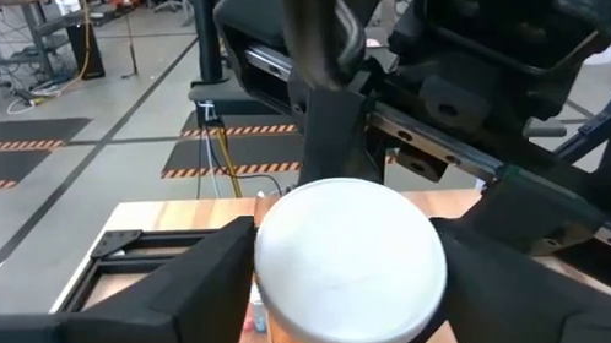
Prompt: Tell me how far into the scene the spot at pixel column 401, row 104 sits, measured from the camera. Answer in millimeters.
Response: around 147 mm

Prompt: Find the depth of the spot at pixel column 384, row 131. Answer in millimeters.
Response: around 159 mm

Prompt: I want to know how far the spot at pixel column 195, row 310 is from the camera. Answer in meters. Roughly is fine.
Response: around 0.06 m

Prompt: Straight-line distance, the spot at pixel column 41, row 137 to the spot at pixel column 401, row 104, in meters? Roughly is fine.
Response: around 3.38 m

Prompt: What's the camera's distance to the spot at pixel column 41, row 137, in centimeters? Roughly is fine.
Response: around 289 cm

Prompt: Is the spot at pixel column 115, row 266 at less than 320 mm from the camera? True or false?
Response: false

